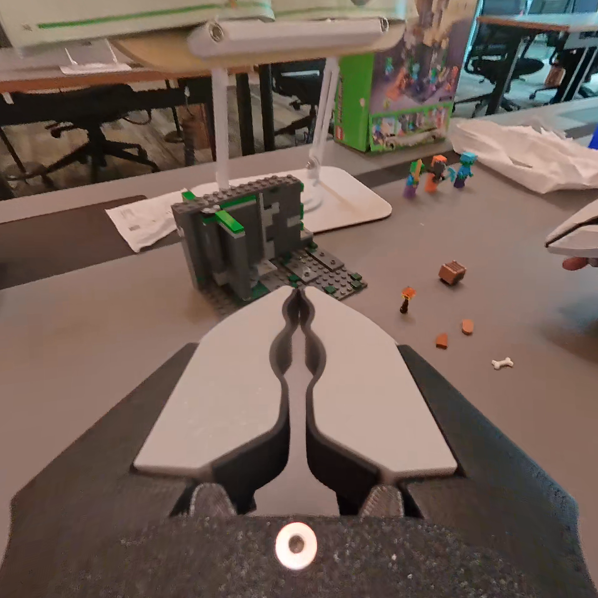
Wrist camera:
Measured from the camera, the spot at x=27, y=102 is 1266 mm away.
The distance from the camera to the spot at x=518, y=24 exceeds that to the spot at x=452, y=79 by 1963 mm.
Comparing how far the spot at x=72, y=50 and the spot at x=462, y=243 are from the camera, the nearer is the spot at x=462, y=243.
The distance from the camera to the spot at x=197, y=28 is 257 mm.
